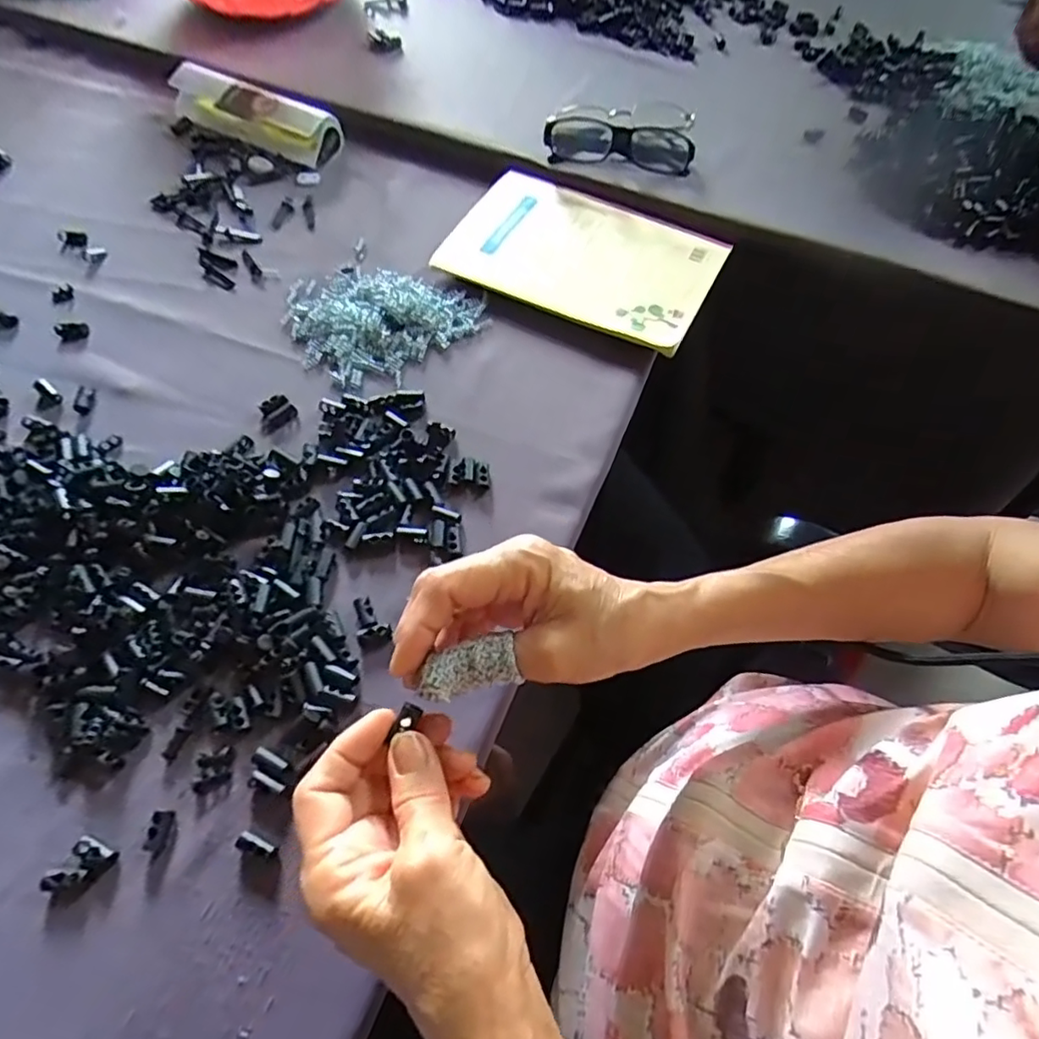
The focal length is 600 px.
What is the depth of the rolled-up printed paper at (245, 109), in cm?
53.8
